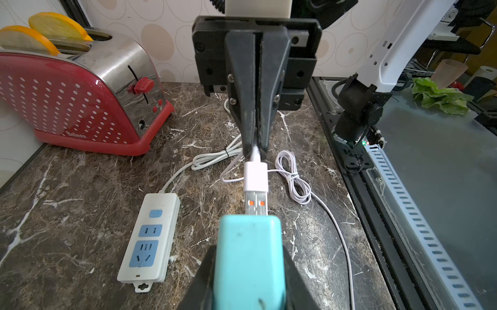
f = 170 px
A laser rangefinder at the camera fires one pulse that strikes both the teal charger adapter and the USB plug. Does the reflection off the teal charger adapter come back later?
No
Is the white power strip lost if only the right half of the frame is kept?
Yes
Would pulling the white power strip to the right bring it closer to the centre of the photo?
Yes
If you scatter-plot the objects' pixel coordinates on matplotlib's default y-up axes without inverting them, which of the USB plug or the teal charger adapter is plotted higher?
The teal charger adapter
